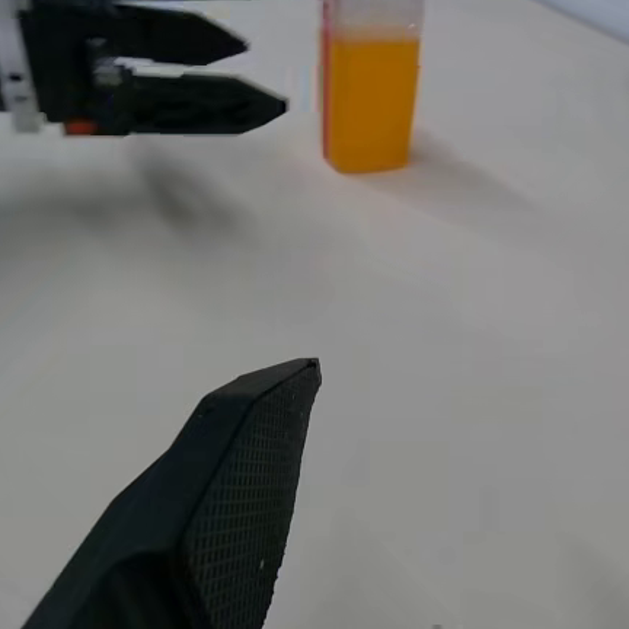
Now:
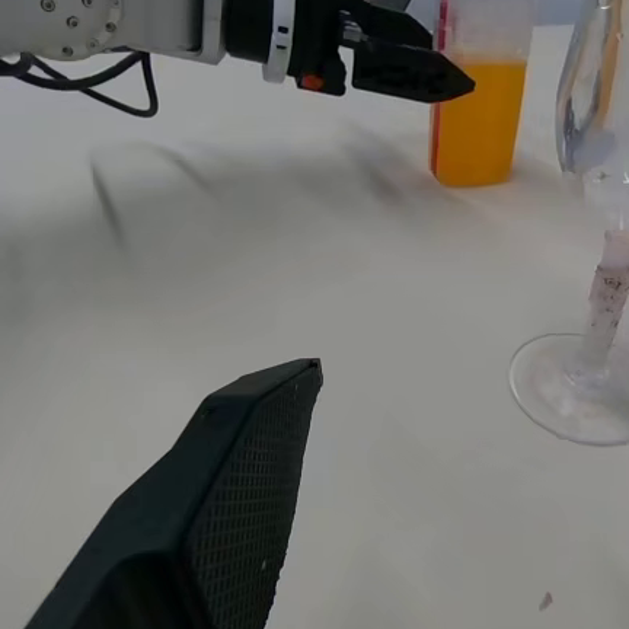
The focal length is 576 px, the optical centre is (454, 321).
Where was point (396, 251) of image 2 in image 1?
[282, 247]
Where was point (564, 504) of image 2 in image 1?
[458, 527]
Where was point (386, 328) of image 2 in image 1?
[268, 337]
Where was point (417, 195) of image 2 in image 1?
[306, 183]
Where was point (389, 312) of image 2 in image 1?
[272, 319]
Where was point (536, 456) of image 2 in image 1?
[429, 475]
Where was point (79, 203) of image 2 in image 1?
out of view
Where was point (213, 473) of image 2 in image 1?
on the gripper
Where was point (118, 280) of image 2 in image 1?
out of view
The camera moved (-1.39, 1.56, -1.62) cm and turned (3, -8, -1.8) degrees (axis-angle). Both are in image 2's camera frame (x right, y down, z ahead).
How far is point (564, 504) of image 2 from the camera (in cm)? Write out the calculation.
Same point in image 1: (458, 527)
Lens distortion: small
With the camera's turn undone = (458, 527) rotated by (-3, 8, 1.8) degrees = (533, 565)
Disparity in y = 565 - 504 = 61 px
Pixels from centre = 565 - 321 = 244 px
Depth = (focal length * move down - pixels from centre * move ahead) / disparity = (576 * 1.56 - 244 * (-1.62)) / 61 = (898.56 - (-395.28)) / 61 = 1293.84 / 61 = 21.2 cm
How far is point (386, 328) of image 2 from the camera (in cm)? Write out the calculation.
Same point in image 1: (268, 337)
Lens distortion: small
With the camera's turn undone = (268, 337) rotated by (-3, 8, 1.8) degrees = (352, 362)
Disparity in x = 352 - 386 = -34 px
Pixels from centre = 352 - 454 = -102 px
Depth = (focal length * move right - pixels from centre * move ahead) / disparity = (576 * (-1.39) - (-102) * (-1.62)) / (-34) = (-800.64 - 165.24) / (-34) = -965.88 / (-34) = 28.4 cm
